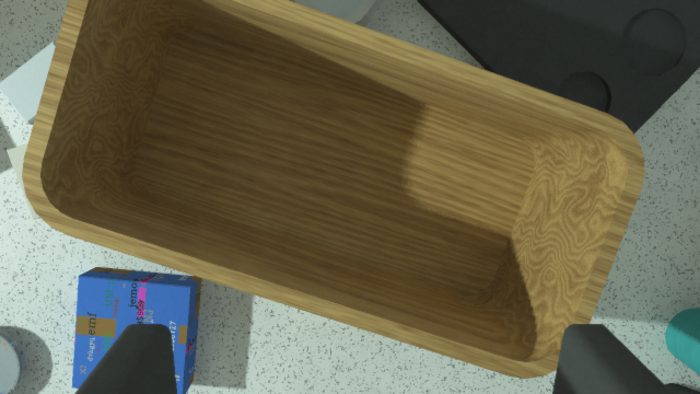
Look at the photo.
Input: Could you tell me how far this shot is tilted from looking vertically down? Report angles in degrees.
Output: 6 degrees
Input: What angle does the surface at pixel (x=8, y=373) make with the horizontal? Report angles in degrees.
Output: 0 degrees
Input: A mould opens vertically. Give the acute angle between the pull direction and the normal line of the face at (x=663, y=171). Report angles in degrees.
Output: 0 degrees
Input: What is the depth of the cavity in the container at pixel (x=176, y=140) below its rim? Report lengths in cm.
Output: 11.5 centimeters
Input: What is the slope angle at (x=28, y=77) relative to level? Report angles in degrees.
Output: 0 degrees
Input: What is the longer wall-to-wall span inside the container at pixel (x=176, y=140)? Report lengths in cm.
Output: 25.9 centimeters
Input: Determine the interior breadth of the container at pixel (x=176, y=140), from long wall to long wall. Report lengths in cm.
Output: 11.7 centimeters
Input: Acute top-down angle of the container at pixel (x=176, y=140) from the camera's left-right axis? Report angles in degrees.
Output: 19 degrees
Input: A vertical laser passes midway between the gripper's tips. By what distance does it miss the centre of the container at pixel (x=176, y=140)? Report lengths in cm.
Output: 3.4 centimeters
